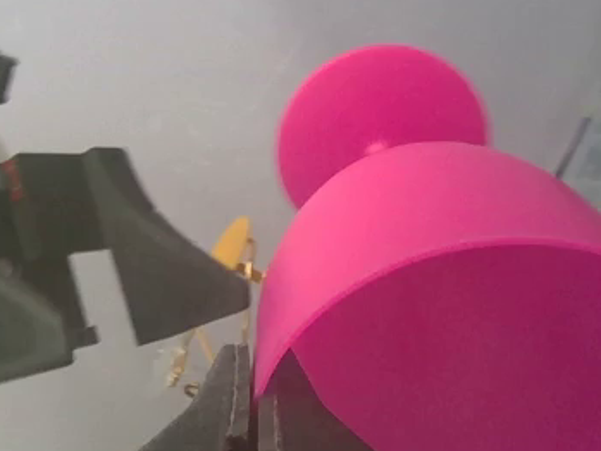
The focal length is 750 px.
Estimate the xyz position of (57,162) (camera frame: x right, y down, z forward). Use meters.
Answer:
(-0.116, -0.030, 0.354)

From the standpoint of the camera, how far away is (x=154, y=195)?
0.79 m

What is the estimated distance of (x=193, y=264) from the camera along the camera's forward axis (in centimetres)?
32.7

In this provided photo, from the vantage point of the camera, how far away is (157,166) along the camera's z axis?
784 millimetres

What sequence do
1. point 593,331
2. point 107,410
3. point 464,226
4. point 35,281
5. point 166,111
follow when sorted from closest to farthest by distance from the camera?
point 464,226 → point 593,331 → point 35,281 → point 166,111 → point 107,410

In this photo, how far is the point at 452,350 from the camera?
18.1 centimetres

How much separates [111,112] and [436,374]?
0.64 m

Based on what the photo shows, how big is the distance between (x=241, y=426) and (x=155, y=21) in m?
0.71

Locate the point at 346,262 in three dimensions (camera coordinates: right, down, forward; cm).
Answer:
(0.7, 0.6, 11.7)

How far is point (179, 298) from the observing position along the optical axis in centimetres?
33.3

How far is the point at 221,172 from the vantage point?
2.646ft

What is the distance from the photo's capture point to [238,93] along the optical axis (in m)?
0.79

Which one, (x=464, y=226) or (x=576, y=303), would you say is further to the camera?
(x=576, y=303)

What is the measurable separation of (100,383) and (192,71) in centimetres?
35.4

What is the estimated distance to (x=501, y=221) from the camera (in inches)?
4.50

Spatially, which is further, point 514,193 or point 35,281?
point 35,281

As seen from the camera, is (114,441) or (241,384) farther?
(114,441)

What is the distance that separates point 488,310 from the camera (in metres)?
0.18

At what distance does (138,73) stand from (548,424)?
662 millimetres

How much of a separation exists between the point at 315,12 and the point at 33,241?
53.8 cm

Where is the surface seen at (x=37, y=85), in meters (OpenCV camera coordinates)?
(-0.260, -0.138, 0.732)

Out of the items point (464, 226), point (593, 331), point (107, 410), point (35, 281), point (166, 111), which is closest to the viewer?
point (464, 226)

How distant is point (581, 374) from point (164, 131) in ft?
2.17
